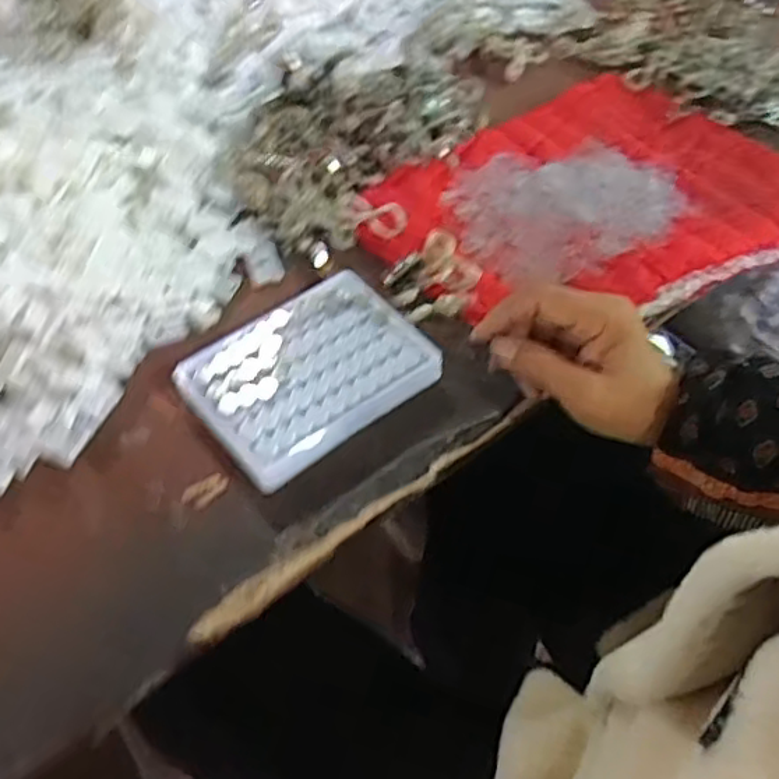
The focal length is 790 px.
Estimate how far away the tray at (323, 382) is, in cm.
46.7
